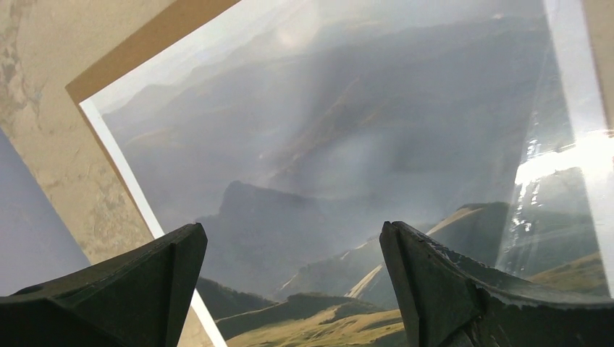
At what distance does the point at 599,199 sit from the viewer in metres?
0.154

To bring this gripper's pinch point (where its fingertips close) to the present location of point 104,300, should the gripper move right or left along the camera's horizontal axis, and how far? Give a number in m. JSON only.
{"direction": "left", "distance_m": 0.044}

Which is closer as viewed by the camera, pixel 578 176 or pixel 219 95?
pixel 578 176

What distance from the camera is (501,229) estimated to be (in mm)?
173

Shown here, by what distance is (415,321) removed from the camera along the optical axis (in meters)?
0.112

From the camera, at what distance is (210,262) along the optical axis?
0.825 ft

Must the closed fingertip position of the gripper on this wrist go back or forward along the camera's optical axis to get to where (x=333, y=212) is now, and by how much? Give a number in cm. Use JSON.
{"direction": "forward", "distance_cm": 5.3}

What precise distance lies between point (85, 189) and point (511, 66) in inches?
12.79

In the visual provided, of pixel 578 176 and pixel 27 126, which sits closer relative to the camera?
pixel 578 176

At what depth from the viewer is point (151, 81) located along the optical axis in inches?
8.26

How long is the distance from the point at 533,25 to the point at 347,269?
0.554 ft

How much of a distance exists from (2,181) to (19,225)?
0.146 feet

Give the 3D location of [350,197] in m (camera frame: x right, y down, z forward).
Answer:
(0.024, 0.013, 0.194)

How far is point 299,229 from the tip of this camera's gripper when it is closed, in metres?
0.067

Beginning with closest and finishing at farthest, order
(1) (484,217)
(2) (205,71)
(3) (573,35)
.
(3) (573,35) → (1) (484,217) → (2) (205,71)

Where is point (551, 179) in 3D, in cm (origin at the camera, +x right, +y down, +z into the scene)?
(12.3, 0.2, 15.7)

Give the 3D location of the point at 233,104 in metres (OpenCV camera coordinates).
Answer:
(-0.049, -0.046, 0.197)

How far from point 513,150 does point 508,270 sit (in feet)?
0.236

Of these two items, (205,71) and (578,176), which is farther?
(205,71)

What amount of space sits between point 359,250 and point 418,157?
73 mm

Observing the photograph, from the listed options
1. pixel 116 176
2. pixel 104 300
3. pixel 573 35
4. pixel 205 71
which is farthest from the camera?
pixel 116 176

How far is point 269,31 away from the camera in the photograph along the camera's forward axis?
6.91 inches

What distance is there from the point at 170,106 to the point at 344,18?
0.129 metres

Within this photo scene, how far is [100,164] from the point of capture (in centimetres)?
25.4

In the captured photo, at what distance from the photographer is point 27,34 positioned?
23.2 centimetres

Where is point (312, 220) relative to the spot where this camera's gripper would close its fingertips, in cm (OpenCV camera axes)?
(0.8, 0.5, 6.0)

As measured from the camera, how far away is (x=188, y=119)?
0.211 metres
